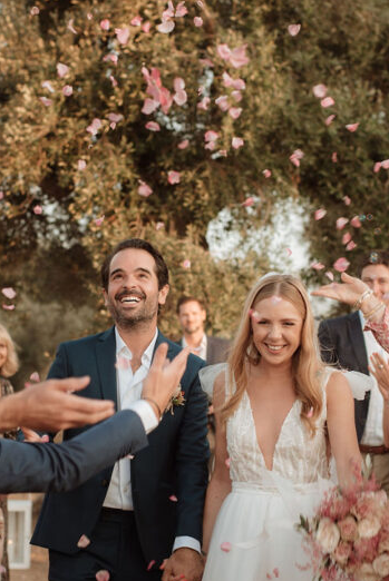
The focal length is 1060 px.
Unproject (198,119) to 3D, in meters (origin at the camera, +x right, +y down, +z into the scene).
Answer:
(0.06, -2.25, 14.08)

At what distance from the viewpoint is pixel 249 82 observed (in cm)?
1340

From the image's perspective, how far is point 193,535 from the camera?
410 centimetres

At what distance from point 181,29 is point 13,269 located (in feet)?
13.9

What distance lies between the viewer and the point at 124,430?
2844 mm

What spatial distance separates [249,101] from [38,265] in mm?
4170

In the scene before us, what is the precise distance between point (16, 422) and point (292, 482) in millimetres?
1781

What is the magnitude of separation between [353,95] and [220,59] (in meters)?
1.81

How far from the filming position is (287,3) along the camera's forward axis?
14282 millimetres

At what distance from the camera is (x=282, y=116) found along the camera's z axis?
13.5m

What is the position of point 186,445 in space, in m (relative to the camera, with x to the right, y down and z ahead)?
(-0.03, 0.63, 4.28)

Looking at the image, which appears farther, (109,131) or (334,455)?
(109,131)

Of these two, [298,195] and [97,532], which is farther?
[298,195]

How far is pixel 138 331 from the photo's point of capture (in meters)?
4.38

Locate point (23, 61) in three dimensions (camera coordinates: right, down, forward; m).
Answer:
(-2.14, -2.87, 13.40)

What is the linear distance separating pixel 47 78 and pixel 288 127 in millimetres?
3084

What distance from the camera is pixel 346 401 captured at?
13.4ft

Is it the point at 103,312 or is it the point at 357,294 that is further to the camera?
the point at 103,312

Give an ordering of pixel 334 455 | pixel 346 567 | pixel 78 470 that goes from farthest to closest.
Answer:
1. pixel 334 455
2. pixel 346 567
3. pixel 78 470

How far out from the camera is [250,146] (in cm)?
1342

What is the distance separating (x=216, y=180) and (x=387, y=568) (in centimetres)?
1078

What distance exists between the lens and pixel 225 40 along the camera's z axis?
13.4 metres

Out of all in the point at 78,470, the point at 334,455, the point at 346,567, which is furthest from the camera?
the point at 334,455
